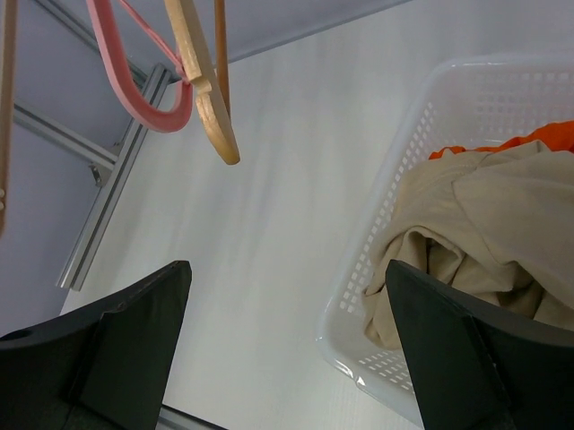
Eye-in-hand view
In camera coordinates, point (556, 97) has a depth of three hundred forty-two millimetres.
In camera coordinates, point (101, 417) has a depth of eighty millimetres.
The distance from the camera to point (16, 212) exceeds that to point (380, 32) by one hundred sixteen millimetres.
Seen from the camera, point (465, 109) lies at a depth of four hundred one millimetres.
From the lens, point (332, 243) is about four hundred eighty-four millimetres away.
